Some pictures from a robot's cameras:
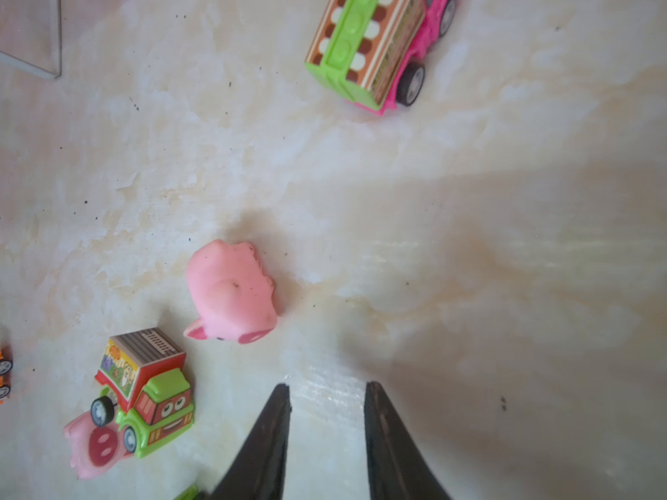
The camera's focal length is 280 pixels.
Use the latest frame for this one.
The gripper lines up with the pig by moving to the left.
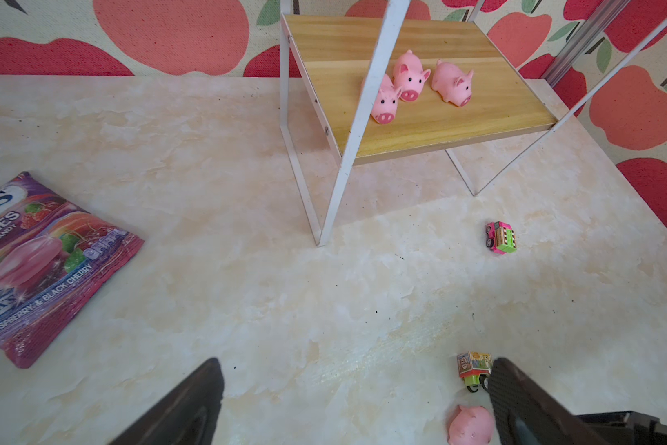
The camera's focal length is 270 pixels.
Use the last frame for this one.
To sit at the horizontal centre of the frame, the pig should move left.
